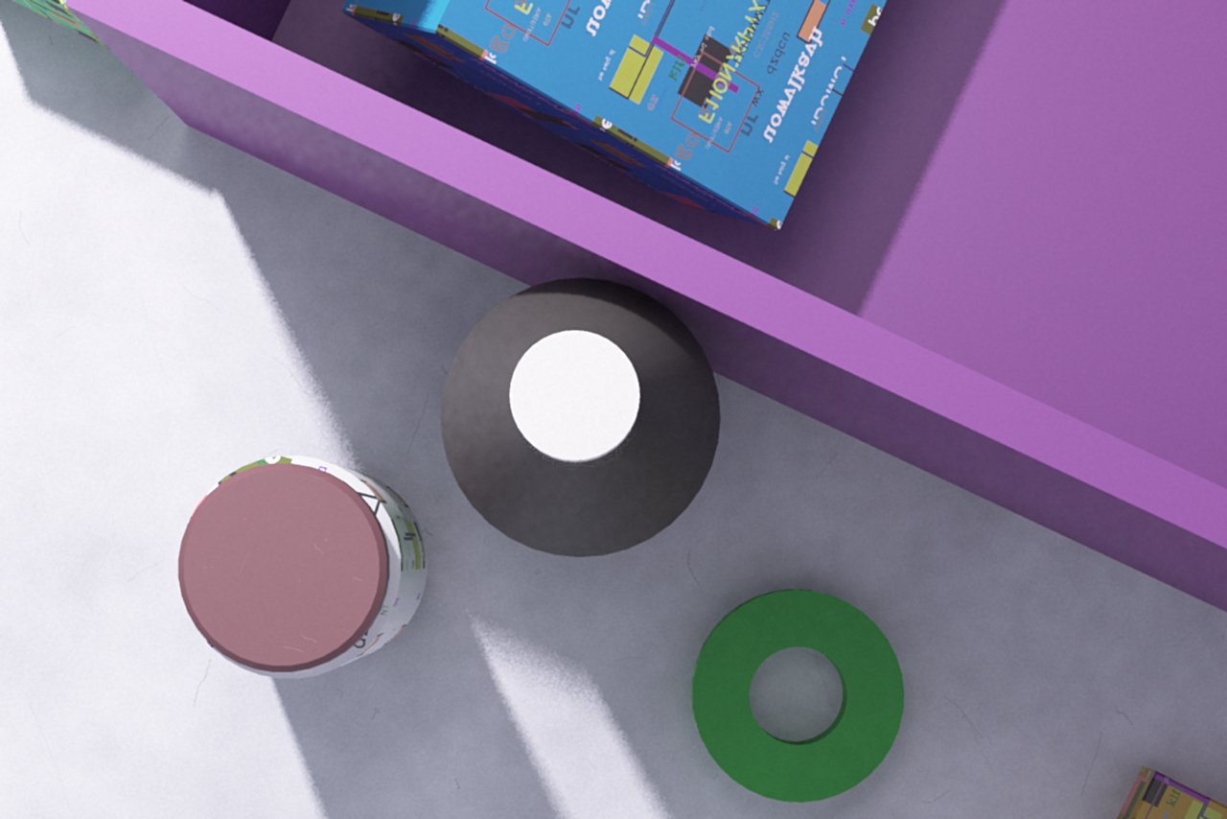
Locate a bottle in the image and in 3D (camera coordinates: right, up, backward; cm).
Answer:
(580, 417), at (-0.8, -0.2, -67.8)

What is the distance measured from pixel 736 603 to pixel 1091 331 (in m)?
0.149

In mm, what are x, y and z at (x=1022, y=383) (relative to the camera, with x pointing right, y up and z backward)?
(137, 9, -977)

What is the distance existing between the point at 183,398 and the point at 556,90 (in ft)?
0.617

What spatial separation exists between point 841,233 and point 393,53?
6.38 inches

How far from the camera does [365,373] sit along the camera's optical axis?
3.215ft

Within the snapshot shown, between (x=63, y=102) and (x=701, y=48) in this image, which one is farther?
(x=63, y=102)

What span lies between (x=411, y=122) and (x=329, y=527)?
0.131 metres

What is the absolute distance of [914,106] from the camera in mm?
981

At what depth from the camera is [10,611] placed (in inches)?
38.43

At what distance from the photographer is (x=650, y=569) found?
0.977 m

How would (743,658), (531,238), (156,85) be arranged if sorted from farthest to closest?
1. (743,658)
2. (156,85)
3. (531,238)

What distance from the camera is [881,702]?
956 mm

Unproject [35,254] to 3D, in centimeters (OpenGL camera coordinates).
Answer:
(-19.4, 5.2, -98.2)

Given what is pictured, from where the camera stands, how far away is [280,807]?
3.193 feet

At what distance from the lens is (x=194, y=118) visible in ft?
3.085

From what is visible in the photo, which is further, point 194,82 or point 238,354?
point 238,354

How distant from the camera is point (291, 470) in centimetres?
83.1
